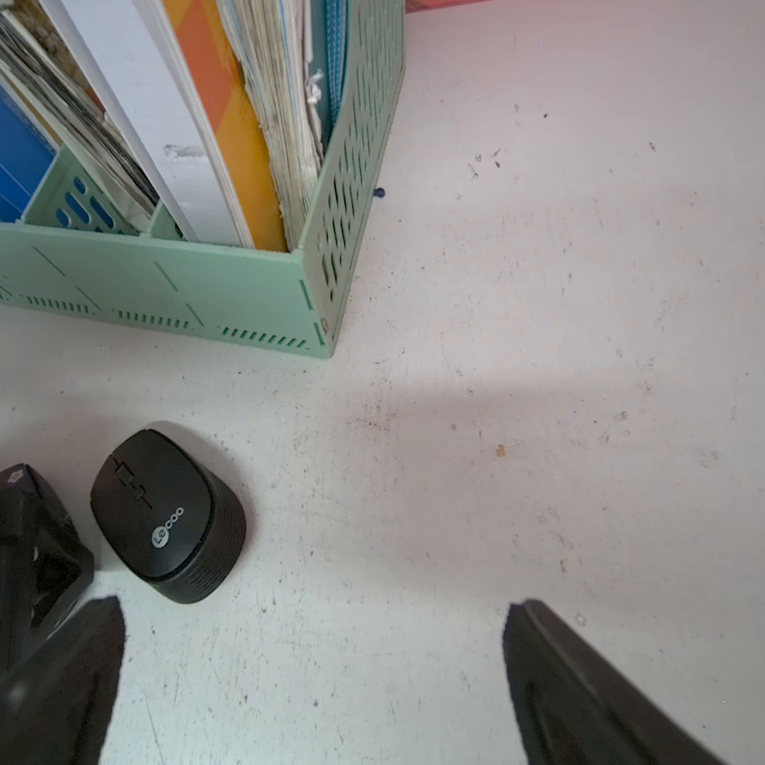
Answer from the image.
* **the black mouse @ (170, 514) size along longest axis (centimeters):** 9.0
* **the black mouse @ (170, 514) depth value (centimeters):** 21.5
